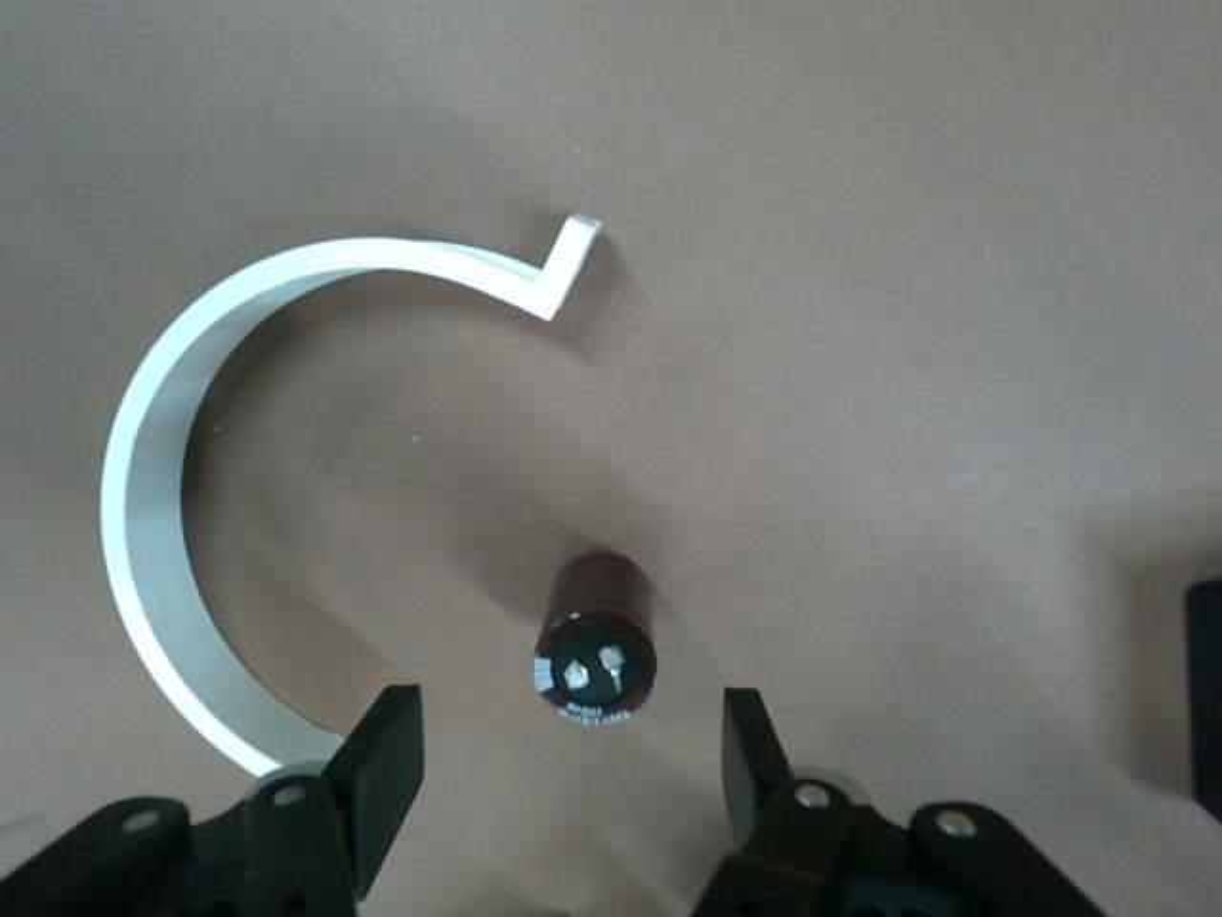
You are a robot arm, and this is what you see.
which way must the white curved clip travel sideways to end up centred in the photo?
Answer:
right
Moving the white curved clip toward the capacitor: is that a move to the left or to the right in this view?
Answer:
right
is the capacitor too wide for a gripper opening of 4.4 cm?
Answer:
No.
